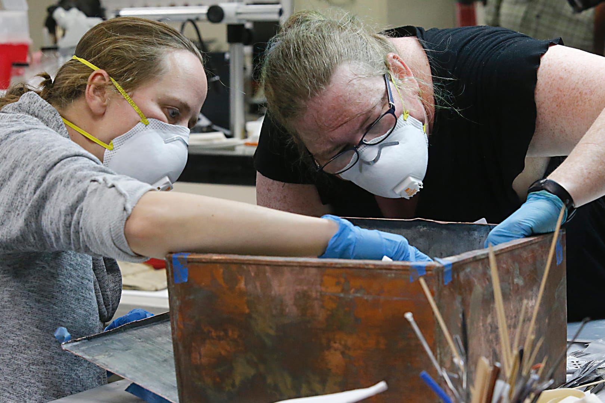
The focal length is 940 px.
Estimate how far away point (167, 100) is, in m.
1.539
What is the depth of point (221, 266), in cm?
121.0
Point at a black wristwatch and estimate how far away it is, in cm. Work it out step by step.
Position in the image: (557, 193)
Edge pixels: (536, 180), (574, 208)
Span in pixels = sqrt((574 - 536)**2 + (208 - 180)**2) = 47 px
Actual span ~ 7.1 cm
Depth = focal length * actual span / span in pixels = 940 * 7.1 / 47 = 142.0 cm
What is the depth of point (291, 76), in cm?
155.5
